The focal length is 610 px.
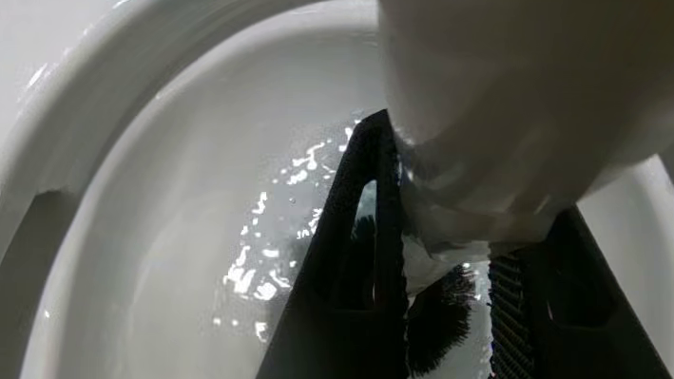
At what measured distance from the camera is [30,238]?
23.6 centimetres

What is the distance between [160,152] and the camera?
10.81 inches

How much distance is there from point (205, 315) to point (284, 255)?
5.2 cm

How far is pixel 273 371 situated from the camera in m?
0.076

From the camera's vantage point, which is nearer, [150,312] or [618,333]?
[618,333]

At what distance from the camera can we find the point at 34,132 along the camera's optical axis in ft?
0.678

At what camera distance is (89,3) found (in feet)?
0.674

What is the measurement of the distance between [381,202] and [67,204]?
0.189 metres

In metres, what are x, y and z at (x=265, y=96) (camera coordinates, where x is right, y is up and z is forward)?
(-0.033, 0.044, 0.290)

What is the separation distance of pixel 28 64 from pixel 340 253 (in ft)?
0.520

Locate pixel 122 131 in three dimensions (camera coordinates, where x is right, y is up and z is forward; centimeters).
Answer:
(-8.7, 2.4, 25.5)

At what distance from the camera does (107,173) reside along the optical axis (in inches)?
10.35

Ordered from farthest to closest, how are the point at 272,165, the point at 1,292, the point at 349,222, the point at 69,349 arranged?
the point at 272,165 → the point at 69,349 → the point at 1,292 → the point at 349,222

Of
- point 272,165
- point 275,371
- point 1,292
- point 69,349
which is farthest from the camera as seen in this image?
point 272,165

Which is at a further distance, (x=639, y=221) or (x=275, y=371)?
(x=639, y=221)

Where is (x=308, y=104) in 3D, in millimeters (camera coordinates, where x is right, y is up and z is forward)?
(-14, 43, 308)

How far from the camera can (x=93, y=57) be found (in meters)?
0.207

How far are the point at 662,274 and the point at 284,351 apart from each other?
254mm

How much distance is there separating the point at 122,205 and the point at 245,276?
0.085m

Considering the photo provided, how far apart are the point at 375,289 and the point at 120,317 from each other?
23.2 cm

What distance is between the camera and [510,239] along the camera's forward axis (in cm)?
9.6

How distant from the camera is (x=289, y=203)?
34.6 centimetres

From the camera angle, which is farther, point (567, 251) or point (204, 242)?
point (204, 242)
